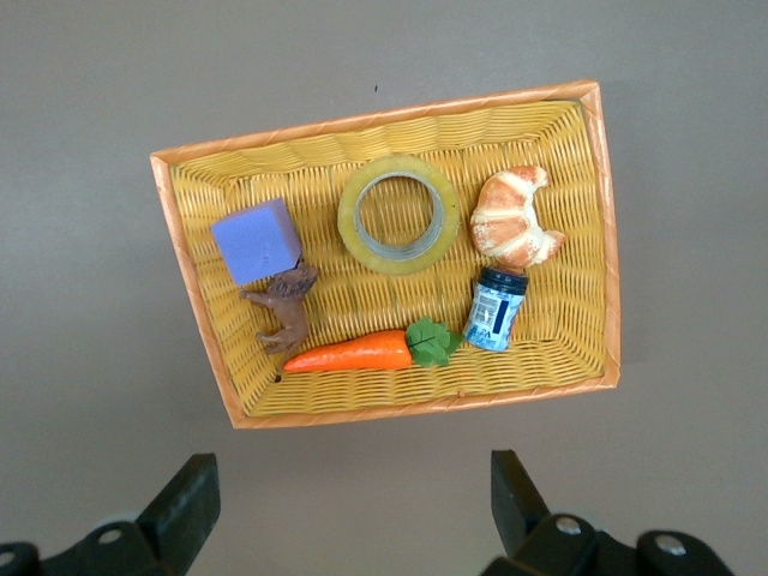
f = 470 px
Which word should go in the gap of 'in real life, the purple cube near x=257, y=239 is ___ than the yellow basket near x=564, y=351', smaller or bigger?
A) bigger
B) smaller
Answer:
B
With pixel x growing to the right, is the x of the tape minus the x of the purple cube near x=257, y=239 positive or negative?
A) negative
B) positive
Answer:
B
From the camera's view, a person staring at the purple cube near x=257, y=239 hears 'look at the tape'. Which way do they turn, left or right?
A) right
B) left
Answer:
A
If the photo were flipped horizontally, which side would the yellow basket near x=564, y=351 be on, left or right?
A) left
B) right
Answer:
A
Should the camera pan left to bring the yellow basket near x=564, y=351 to the centre of the shot?
A) yes
B) no
Answer:
B
Compared with the yellow basket near x=564, y=351, is the tape the object that calls for a wider grip from the robot hand?
A) no
B) yes
Answer:
A
